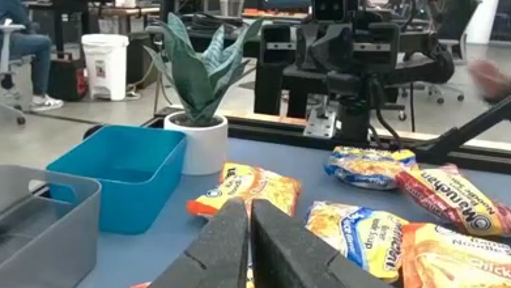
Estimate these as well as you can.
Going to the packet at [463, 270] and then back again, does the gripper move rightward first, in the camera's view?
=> Yes.
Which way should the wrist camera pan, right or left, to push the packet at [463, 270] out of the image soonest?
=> Left.
